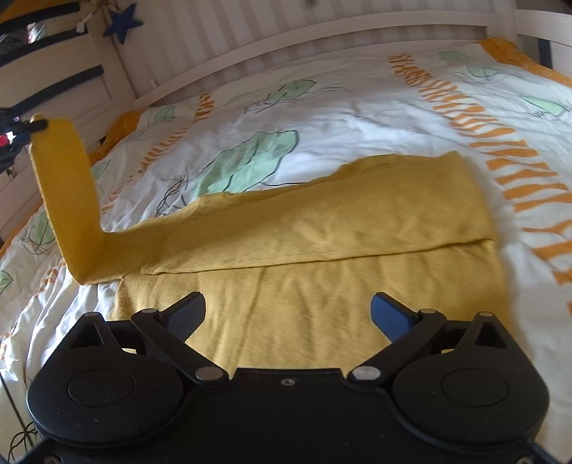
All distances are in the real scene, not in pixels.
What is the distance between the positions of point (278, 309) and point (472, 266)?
0.15 metres

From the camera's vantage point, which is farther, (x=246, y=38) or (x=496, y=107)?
(x=246, y=38)

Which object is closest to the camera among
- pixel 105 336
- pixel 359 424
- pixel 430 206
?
pixel 359 424

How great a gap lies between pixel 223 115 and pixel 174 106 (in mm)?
418

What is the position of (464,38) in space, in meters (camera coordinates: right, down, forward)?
(0.732, -0.821, 0.704)

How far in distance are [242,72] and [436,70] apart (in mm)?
826

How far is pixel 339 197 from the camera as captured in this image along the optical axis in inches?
10.40

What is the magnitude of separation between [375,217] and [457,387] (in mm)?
193

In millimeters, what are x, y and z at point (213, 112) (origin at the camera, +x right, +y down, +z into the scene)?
(-307, -488, 967)

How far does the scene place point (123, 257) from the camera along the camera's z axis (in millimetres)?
334

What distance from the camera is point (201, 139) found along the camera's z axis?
711mm

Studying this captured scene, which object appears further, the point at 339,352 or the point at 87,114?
the point at 87,114

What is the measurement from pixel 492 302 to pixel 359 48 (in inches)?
42.89

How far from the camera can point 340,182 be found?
28.7cm

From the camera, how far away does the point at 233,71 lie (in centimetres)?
104.1

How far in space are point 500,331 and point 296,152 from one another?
1.253 ft

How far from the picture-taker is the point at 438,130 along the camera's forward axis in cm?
33.2

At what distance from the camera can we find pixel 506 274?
0.474ft

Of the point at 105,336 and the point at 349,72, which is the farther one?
the point at 349,72

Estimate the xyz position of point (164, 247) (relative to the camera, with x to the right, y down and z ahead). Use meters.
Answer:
(-0.163, 0.019, 0.322)

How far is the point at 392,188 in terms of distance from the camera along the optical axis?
24.8 cm

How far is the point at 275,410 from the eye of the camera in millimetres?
46

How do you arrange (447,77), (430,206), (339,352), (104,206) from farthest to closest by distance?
(104,206)
(447,77)
(430,206)
(339,352)
